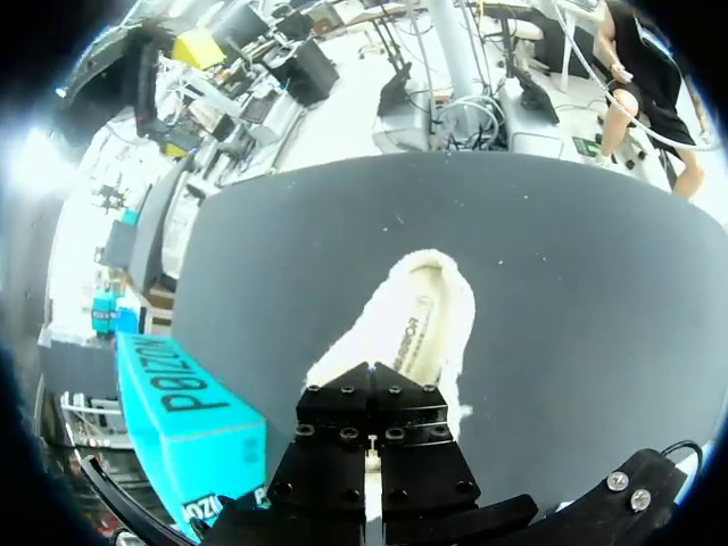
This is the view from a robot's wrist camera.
Tell me how far into the scene the shoe at (x=414, y=325) sits, measured from the camera.
Looks like 176 mm.
which is deeper the spot at pixel (x=273, y=262) or the spot at pixel (x=250, y=170)
The spot at pixel (x=250, y=170) is farther.
Please tell me whether the spot at pixel (x=278, y=216) or the spot at pixel (x=383, y=397) is farther from the camera.
It would be the spot at pixel (x=278, y=216).
depth from camera for the spot at pixel (x=346, y=118)
It's 1418 mm away.
Does the spot at pixel (x=302, y=184) appear closer to the camera than the spot at pixel (x=468, y=233) in this picture? Answer yes or no.
no
